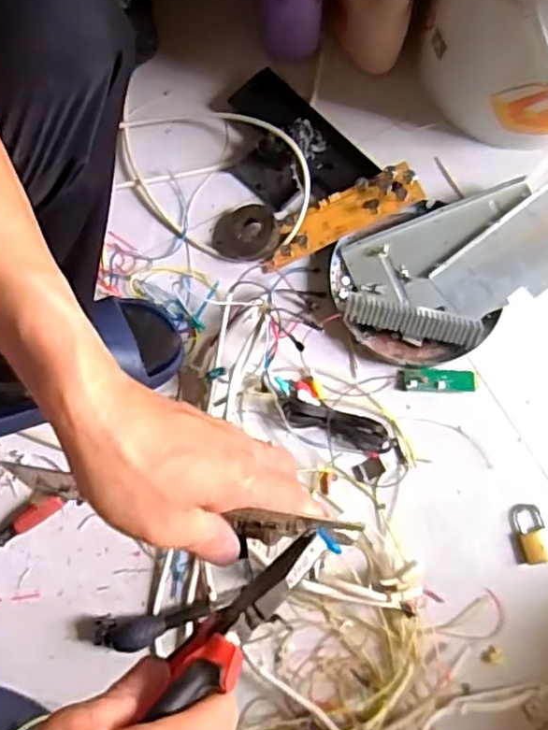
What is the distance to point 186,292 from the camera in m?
0.761

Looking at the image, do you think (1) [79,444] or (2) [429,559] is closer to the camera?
(1) [79,444]

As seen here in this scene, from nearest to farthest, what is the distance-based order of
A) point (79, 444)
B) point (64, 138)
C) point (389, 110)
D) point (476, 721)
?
1. point (79, 444)
2. point (64, 138)
3. point (476, 721)
4. point (389, 110)

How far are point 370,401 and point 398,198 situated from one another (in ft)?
0.775

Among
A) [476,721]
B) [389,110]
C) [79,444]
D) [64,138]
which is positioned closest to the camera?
[79,444]

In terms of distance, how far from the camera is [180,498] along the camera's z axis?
31.5cm

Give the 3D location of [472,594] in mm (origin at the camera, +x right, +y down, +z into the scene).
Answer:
(205, 225, 729)

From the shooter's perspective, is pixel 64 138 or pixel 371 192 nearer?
pixel 64 138

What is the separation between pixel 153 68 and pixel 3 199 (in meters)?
0.601

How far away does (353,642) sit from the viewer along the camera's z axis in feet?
2.343

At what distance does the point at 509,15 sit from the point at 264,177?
321 mm

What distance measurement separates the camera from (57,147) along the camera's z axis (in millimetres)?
350

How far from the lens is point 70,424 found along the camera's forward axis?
0.302m

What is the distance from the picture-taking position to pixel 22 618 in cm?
71.1

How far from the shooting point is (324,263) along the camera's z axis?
0.774 metres

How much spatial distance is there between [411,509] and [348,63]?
0.570 m

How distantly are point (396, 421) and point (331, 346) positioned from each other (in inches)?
4.34

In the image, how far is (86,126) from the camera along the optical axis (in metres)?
0.351

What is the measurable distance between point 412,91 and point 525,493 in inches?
19.51

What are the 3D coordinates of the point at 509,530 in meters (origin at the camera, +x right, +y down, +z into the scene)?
(0.249, 0.164, 0.739)

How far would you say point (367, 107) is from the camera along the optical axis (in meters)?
0.826

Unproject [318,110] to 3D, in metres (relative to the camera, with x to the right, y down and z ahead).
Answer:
(0.057, -0.337, 0.803)
